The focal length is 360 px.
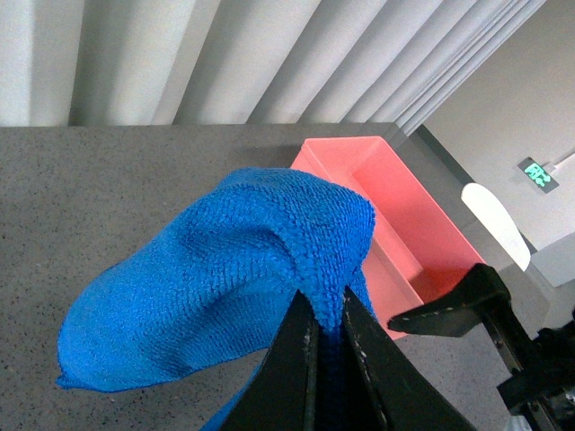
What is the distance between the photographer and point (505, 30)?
34.74 inches

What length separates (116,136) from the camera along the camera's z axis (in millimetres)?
512

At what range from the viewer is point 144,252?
14.1 centimetres

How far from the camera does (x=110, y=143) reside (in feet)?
1.633

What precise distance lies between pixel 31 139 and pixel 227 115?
0.997 ft

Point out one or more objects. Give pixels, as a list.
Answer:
- small green lit sign (536,172)
- plain grey wall (503,81)

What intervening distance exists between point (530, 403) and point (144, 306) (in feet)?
0.812

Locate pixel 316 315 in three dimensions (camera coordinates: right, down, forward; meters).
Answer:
(0.007, 0.021, 0.081)

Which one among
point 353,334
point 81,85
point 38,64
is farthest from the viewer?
point 81,85

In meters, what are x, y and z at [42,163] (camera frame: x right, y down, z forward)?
(-0.291, -0.068, 0.422)

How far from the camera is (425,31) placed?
0.752 meters

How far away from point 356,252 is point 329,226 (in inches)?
0.46

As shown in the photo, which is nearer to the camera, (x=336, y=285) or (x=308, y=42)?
(x=336, y=285)

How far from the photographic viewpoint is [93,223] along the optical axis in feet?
1.344

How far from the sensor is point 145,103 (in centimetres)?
50.7

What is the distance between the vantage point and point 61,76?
1.385 feet

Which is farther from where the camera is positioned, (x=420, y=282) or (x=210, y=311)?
(x=420, y=282)

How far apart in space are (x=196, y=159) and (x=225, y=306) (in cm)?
47.9
